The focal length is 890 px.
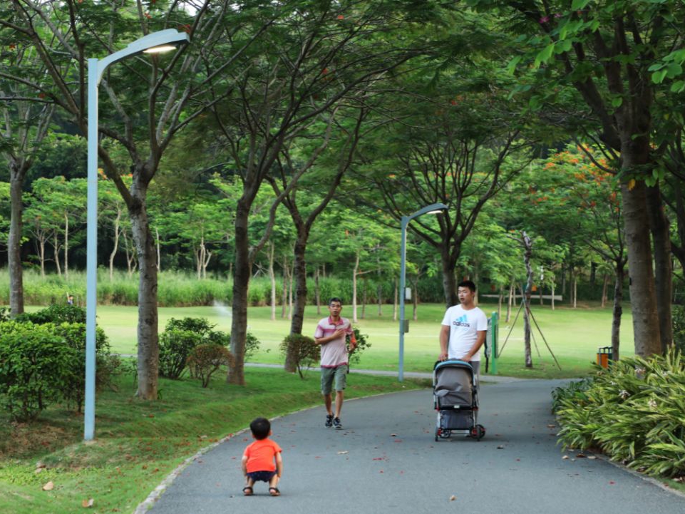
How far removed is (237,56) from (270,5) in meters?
1.08

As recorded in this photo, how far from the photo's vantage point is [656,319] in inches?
512

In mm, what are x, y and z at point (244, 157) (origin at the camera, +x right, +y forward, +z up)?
(-2848, 25930, 2890)

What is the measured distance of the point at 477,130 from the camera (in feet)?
74.2

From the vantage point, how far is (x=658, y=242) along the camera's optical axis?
15696 millimetres

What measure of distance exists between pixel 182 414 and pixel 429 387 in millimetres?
11469

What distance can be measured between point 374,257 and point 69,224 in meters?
22.8

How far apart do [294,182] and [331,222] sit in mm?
11636

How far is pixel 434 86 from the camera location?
17.5m

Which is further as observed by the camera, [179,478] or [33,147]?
[33,147]

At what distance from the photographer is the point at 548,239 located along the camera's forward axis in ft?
112

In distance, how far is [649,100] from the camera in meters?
13.1

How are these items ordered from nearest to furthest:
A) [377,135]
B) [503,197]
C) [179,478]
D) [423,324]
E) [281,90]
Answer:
[179,478] < [281,90] < [377,135] < [503,197] < [423,324]

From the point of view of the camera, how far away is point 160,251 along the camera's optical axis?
74.6 meters

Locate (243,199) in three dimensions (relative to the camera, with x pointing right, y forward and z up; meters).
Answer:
(-2.08, 18.64, 1.21)

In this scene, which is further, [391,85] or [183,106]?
[391,85]

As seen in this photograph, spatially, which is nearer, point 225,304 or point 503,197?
point 503,197

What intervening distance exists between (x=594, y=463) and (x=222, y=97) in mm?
9816

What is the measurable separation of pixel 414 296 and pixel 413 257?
283 cm

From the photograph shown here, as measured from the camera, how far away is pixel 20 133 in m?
20.3

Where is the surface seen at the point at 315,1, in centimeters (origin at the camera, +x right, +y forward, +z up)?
(-44, 1449, 416)

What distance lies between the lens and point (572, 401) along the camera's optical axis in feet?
41.8

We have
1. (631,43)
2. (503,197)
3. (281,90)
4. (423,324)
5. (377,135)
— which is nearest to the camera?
(631,43)
